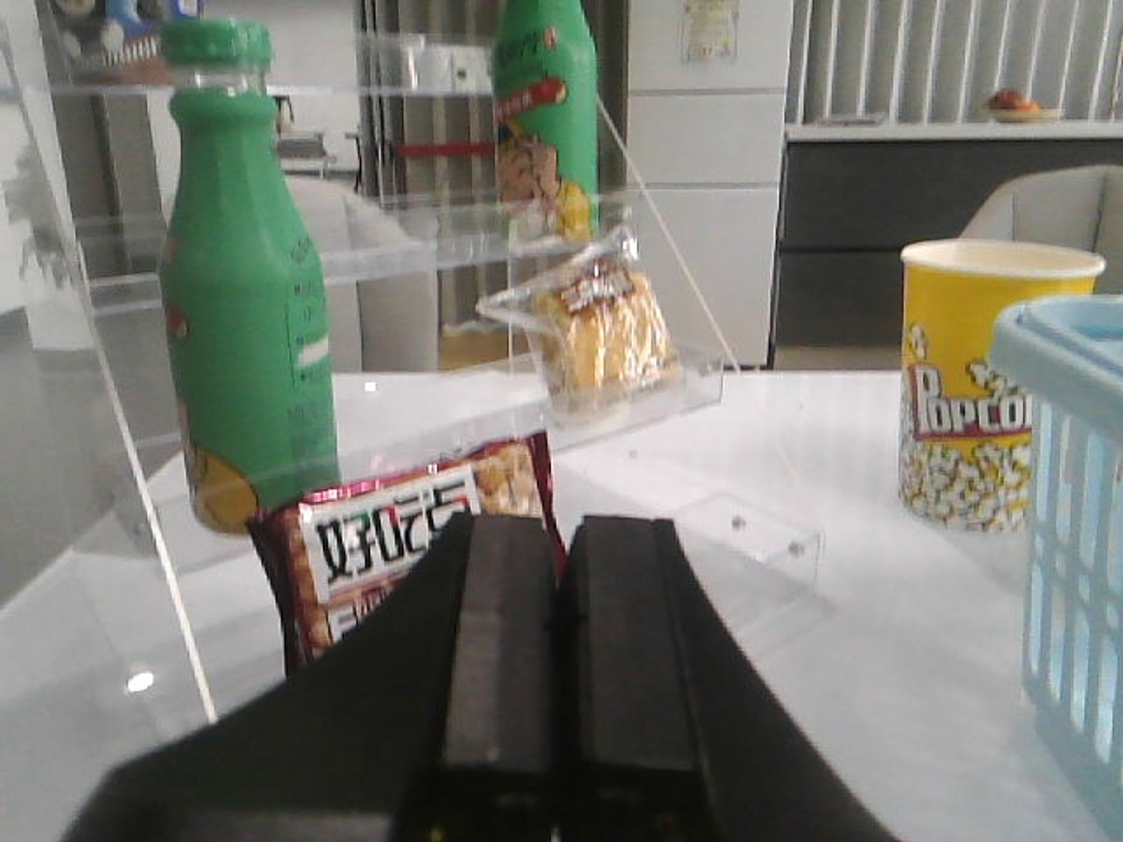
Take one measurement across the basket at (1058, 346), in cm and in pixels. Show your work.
Actual size ~ 20.3 cm
Opposite edges: (1057, 297), (1057, 756)
Size in pixels = 756 - 297 = 459 px
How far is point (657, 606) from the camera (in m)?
0.092
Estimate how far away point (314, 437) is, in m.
0.381
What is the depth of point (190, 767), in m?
0.063
